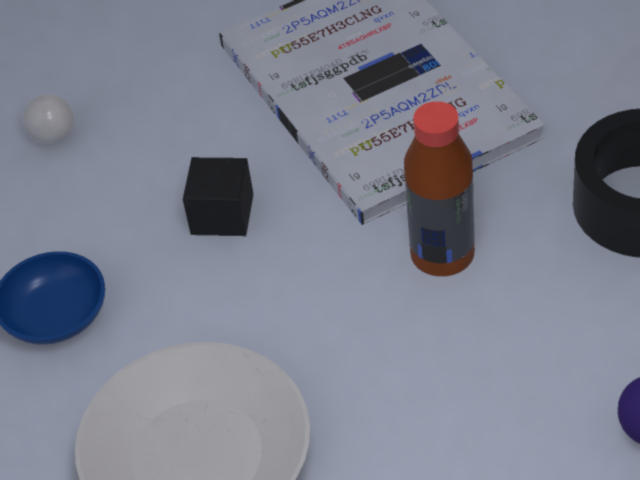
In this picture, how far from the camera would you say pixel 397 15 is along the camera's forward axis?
52.22 inches

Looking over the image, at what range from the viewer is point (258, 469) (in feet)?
3.491

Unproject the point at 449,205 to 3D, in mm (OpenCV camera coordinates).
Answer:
(88, -24, 1105)

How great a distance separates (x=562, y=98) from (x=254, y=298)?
0.301 m

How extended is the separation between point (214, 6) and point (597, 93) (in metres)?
0.336

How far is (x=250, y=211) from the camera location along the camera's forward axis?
121.7cm

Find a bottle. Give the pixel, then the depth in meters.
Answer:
(439,192), 1.094 meters

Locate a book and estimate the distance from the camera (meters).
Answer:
[373,90], 1.272 meters

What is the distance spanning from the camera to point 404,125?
1.244m

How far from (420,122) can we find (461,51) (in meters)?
0.237

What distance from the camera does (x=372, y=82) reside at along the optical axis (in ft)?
4.192

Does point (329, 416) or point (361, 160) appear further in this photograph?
point (361, 160)

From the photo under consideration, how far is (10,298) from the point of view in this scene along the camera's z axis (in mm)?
1171

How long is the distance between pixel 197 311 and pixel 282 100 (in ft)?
0.672

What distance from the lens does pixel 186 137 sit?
4.190 ft

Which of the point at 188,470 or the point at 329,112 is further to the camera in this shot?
the point at 329,112

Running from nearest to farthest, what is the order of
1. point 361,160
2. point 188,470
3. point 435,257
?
point 188,470
point 435,257
point 361,160

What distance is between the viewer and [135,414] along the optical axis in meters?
1.096

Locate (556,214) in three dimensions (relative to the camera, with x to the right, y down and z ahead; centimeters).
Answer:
(17.4, -1.9, 119.1)
